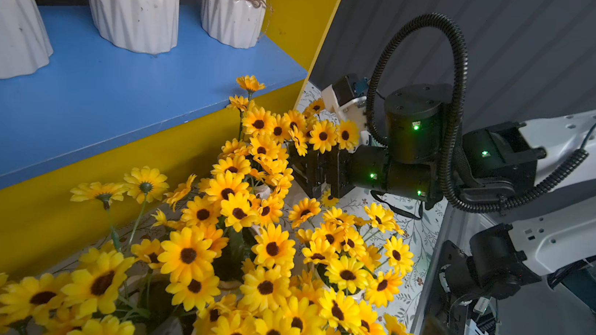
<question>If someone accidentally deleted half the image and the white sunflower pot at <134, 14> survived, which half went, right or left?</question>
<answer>Right</answer>
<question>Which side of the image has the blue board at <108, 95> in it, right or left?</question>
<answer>Left</answer>
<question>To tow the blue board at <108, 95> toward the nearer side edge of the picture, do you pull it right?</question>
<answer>No</answer>
